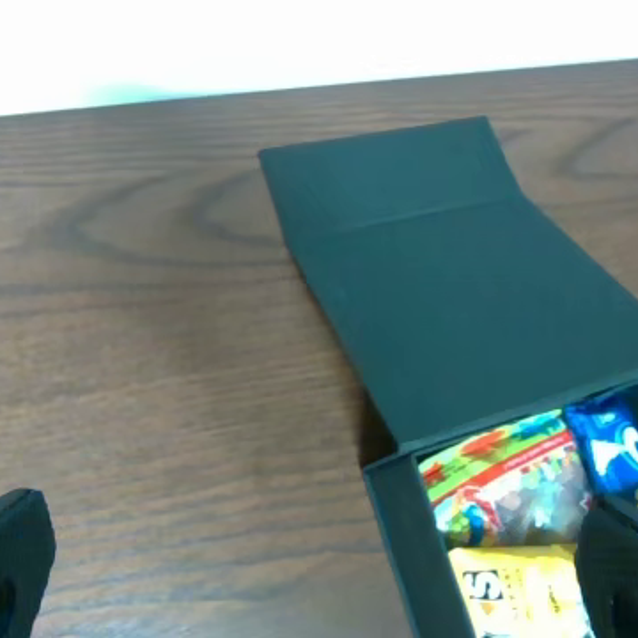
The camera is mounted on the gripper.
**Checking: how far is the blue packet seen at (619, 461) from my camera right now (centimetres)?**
It's about 35.7 cm away.

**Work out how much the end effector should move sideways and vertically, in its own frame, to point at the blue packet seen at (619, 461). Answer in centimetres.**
The gripper should go 19.2 cm right and 16.4 cm down.

